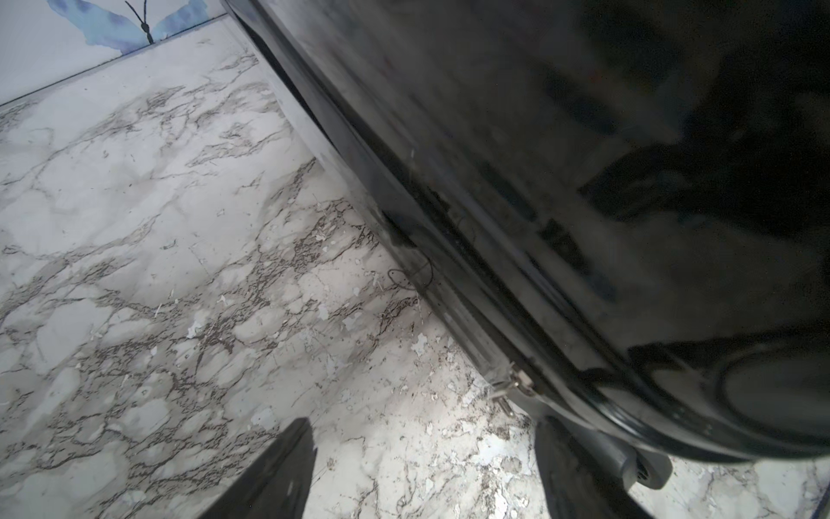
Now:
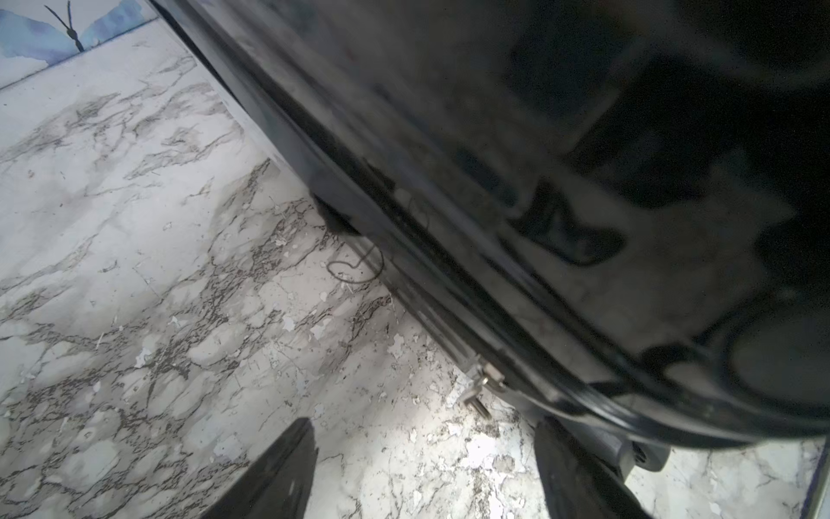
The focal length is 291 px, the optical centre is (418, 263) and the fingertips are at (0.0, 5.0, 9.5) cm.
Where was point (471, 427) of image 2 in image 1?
[484, 427]
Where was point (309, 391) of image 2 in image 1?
[338, 376]
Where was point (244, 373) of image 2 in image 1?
[282, 353]
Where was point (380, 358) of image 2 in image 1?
[404, 354]
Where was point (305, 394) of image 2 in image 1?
[334, 379]
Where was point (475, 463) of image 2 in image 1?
[485, 461]
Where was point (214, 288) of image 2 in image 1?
[259, 274]
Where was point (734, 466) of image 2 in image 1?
[734, 496]
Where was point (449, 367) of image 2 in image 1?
[467, 369]
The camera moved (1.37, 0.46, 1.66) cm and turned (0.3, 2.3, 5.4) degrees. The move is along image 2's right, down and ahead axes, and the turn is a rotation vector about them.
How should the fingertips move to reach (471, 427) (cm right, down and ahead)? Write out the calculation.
In image 1: (484, 427)
Lens distortion: small, but non-square pixels can throw off triangulation
Estimated depth ≈ 20.0 cm
Right of the camera ≈ 3.7 cm
Down from the camera ≈ 10.5 cm
Offset = (right, down, depth) − fingertips = (3.7, 10.5, 20.0) − (0.0, 5.0, 9.5) = (3.7, 5.5, 10.5) cm
Would the fingertips close on that exact spot? no
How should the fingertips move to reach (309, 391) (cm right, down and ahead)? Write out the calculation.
In image 1: (338, 376)
Lens distortion: small
With the camera's turn undone = (338, 376) rotated by (-0.3, -2.3, -5.4) degrees = (336, 387)
Disparity in x = 336 − 309 = 27 px
Pixels from centre = 336 − 418 = -82 px
Depth = (focal length × move right − pixels from centre × move ahead) ÷ disparity = (291 × 1.37 − (-82) × 1.66) ÷ 27 = (398.67 − (-136.12)) ÷ 27 = 534.79 ÷ 27 = 19.8 cm
Right of the camera ≈ -7.4 cm
Down from the camera ≈ 8.1 cm
Offset = (right, down, depth) − fingertips = (-7.4, 8.1, 19.8) − (0.0, 5.0, 9.5) = (-7.4, 3.1, 10.3) cm
Would the fingertips close on that exact spot? no
